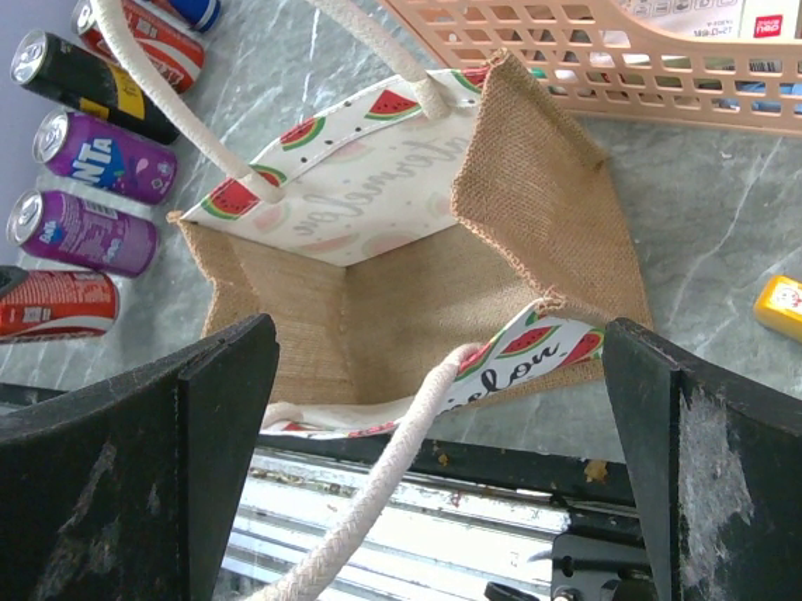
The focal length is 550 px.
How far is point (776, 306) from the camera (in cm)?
24.7
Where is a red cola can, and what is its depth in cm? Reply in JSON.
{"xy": [45, 305], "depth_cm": 47.5}
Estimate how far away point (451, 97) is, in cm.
26.0
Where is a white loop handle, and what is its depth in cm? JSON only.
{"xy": [142, 70], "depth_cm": 23.1}
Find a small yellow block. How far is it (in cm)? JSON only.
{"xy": [791, 306], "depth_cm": 24.4}
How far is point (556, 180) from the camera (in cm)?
29.3
